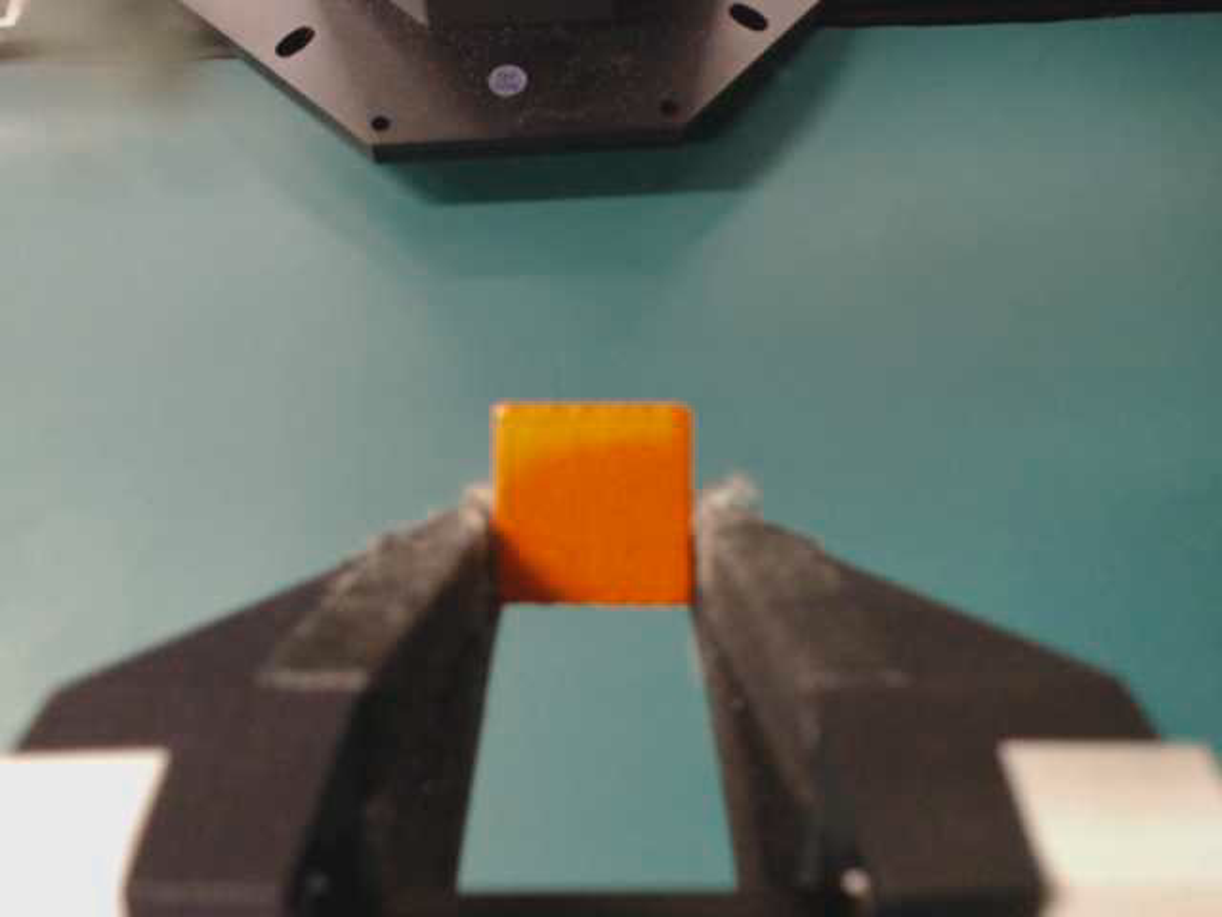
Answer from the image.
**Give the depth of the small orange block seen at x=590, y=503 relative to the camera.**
144 millimeters

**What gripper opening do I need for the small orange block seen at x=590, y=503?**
24 millimeters

